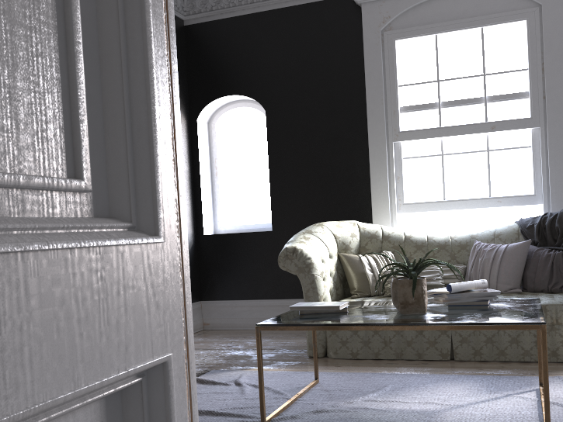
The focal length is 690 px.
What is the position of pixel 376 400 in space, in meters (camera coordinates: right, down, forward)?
(0.57, 1.14, 4.11)

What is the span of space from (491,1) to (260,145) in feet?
9.22

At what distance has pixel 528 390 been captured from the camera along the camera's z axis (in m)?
4.20

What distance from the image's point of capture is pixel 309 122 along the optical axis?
743cm

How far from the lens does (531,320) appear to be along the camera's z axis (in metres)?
3.30

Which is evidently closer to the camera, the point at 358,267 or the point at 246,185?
the point at 358,267

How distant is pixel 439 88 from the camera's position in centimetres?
692

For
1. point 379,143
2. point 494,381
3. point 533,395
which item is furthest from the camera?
point 379,143

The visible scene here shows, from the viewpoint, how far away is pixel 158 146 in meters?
0.94

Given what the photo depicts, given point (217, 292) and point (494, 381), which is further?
point (217, 292)

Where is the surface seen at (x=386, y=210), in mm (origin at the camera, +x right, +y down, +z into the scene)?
(1054, 0, 7015)

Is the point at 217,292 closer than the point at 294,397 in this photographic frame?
No

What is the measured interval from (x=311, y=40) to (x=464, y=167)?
2087 millimetres

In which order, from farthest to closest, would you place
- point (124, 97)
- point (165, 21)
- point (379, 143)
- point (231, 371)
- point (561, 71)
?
point (379, 143), point (561, 71), point (231, 371), point (165, 21), point (124, 97)

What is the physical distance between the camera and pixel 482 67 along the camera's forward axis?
22.3 ft

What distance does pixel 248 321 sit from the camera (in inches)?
298

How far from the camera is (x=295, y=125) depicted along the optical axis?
24.5 feet

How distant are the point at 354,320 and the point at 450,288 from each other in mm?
701

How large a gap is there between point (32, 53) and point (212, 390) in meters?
4.07

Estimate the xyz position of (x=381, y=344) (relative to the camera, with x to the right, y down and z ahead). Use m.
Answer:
(0.80, 1.07, 5.46)

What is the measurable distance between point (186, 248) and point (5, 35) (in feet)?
1.34

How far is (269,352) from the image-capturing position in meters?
6.03

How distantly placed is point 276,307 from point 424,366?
264cm
